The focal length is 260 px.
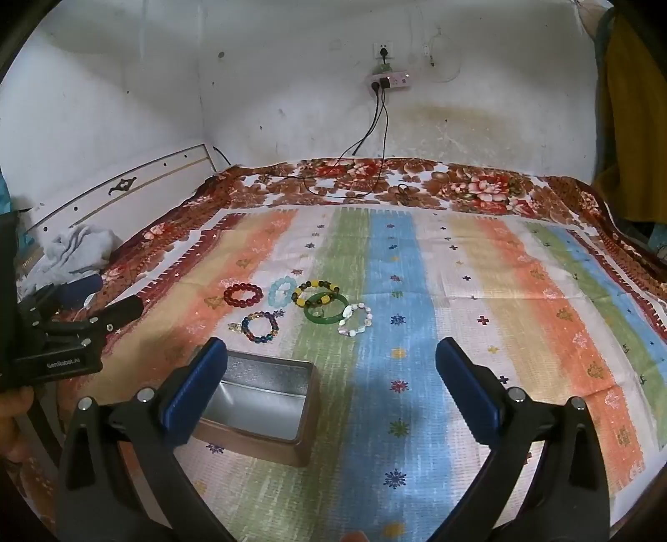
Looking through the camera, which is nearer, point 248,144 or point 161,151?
point 161,151

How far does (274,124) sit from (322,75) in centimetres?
34.4

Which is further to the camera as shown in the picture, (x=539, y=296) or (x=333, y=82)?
(x=333, y=82)

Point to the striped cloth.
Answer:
(458, 333)

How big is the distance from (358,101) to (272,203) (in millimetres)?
614

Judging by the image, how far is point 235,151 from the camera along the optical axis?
47.88 inches

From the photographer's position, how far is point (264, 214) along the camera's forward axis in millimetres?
793

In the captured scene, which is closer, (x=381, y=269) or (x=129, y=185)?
(x=381, y=269)

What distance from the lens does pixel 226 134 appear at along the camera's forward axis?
1.166 m

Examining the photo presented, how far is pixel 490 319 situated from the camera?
355 mm

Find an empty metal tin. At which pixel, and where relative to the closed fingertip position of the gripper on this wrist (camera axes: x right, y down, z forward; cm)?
(267, 406), offset (-7.9, 12.4, 13.4)

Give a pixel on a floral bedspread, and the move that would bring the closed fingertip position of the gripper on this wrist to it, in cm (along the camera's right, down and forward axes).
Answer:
(479, 183), offset (57.4, -37.6, 72.1)

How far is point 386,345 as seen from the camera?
34.1 cm

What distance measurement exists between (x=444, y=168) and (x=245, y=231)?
81.5 centimetres

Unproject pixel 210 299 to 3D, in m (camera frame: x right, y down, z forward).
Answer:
(-0.234, 0.056, 0.444)

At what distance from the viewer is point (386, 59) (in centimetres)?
81.2

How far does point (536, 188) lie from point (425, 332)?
36.67 inches

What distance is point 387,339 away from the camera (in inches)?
13.81

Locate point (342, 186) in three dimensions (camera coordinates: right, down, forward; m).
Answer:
(0.035, -0.316, 0.943)

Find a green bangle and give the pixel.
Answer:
[326, 312]

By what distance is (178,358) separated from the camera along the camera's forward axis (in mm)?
314

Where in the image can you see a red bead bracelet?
[243,294]
